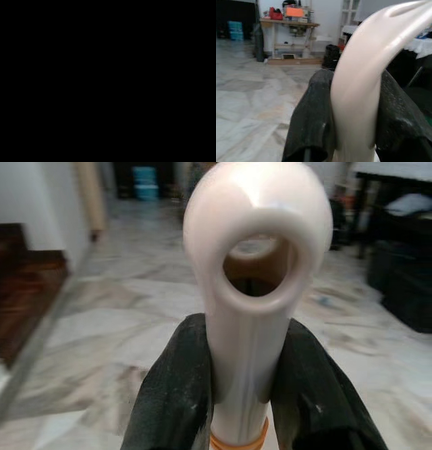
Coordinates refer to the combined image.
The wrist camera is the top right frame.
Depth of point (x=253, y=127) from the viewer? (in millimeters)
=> Roughly 1117 mm.
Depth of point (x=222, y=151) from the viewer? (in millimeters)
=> I'd estimate 932 mm.
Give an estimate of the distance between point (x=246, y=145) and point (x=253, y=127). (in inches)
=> It comes to 6.2 in.
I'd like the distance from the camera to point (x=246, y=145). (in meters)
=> 0.976 m from the camera.
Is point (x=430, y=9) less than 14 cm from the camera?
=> yes
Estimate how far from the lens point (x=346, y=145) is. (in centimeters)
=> Close to 6.8 cm.
